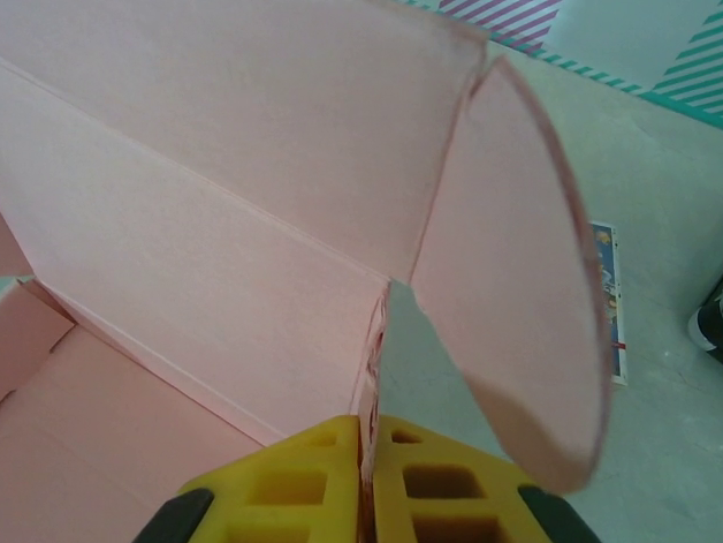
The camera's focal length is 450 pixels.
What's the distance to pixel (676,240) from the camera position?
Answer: approx. 26.2 centimetres
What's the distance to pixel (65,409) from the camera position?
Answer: approx. 20.0 centimetres
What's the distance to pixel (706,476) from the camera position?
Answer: approx. 20.2 centimetres
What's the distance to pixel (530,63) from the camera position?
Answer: approx. 32.5 centimetres
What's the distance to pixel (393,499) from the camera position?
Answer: approx. 6.1 centimetres
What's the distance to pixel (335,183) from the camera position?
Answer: approx. 8.0 centimetres
